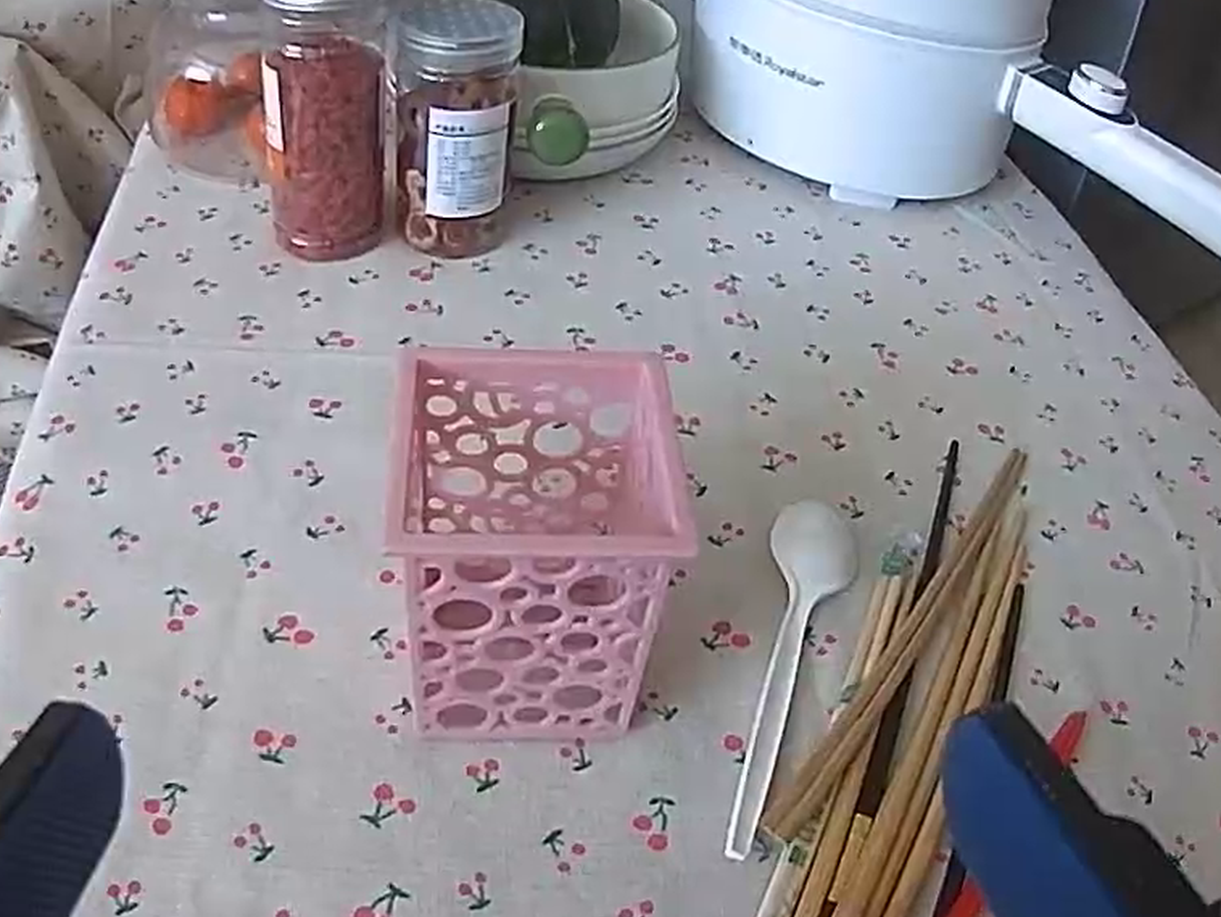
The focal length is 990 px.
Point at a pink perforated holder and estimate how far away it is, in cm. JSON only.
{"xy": [550, 580], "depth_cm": 24.4}
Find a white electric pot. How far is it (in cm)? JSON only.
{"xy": [872, 13], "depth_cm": 46.3}
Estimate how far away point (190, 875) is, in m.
0.26
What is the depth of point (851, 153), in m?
0.53
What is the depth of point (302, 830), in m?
0.27
